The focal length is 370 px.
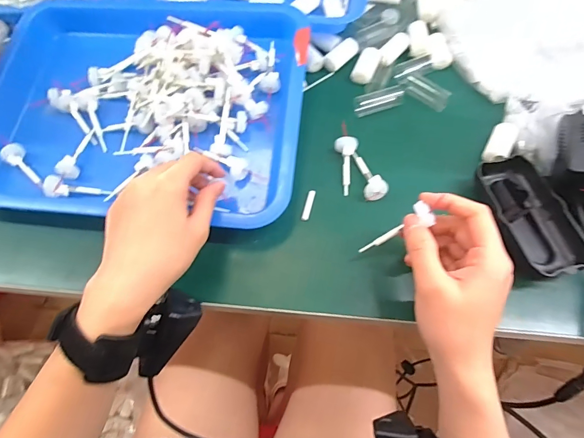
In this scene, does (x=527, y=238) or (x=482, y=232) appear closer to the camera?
(x=482, y=232)

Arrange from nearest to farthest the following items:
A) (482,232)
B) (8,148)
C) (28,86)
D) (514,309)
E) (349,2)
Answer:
1. (482,232)
2. (514,309)
3. (8,148)
4. (28,86)
5. (349,2)

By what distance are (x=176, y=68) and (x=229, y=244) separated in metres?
0.182

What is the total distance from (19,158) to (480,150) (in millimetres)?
462

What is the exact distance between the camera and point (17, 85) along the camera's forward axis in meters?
0.397

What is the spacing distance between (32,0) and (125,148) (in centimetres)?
25.0

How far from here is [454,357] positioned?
25.1cm

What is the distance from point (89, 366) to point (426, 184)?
318 millimetres

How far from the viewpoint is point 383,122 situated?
0.396 metres

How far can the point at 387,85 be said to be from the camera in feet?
1.345

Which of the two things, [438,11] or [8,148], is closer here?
[8,148]

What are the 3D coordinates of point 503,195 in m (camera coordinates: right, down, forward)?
(0.179, -0.019, 0.316)

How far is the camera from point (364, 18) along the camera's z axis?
0.469 m

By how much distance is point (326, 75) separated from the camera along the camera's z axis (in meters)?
0.428

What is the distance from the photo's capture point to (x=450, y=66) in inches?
16.72

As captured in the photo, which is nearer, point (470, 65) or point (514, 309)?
point (514, 309)

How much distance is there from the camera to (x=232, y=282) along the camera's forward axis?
324mm

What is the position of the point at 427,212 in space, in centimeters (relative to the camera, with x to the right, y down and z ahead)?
(10.2, -0.5, 28.1)

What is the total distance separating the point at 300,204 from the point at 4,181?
0.998ft

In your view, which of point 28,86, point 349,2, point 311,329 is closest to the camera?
point 28,86

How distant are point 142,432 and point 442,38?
577mm

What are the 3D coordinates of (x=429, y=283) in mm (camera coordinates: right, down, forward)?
(94, 44, 254)

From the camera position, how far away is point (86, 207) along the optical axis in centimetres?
33.2
